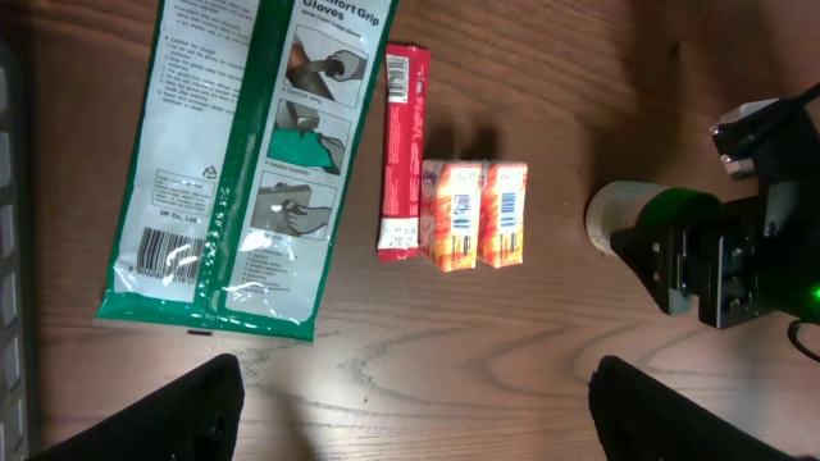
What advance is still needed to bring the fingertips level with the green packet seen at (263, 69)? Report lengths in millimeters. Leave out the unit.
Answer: 208
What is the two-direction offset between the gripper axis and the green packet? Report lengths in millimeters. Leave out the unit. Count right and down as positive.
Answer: (-94, -49)
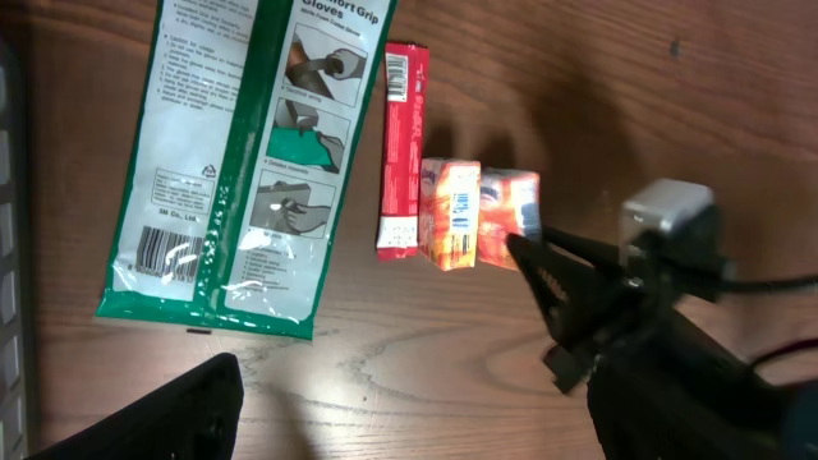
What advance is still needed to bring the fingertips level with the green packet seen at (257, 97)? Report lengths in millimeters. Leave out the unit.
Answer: 201
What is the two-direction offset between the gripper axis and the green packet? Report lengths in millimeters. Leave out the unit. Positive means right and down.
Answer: (-98, -33)
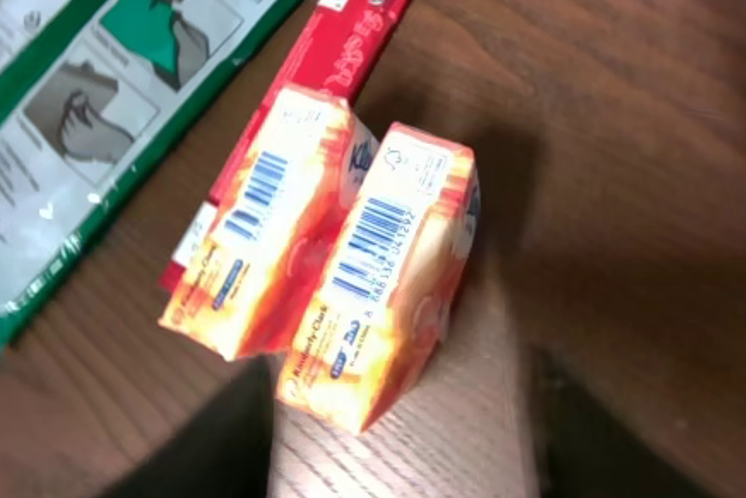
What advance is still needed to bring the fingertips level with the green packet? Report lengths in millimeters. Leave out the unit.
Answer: 138
